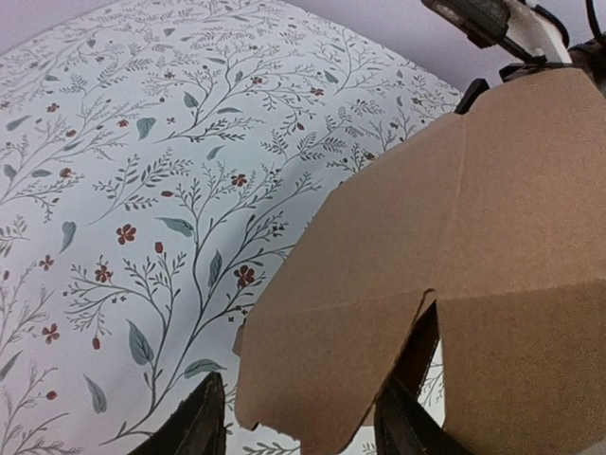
| the cardboard at column 472, row 227 side relative to gripper (left/right) | right |
| the cardboard at column 472, row 227 up/down from approach axis (gripper frame) | 2 in up |
| fingertip approach distance the floral cloth at column 180, row 135 | 9 in |
| required lateral move for the floral cloth at column 180, row 135 | left |
| TCP vertical move in camera frame for the floral cloth at column 180, row 135 | up |
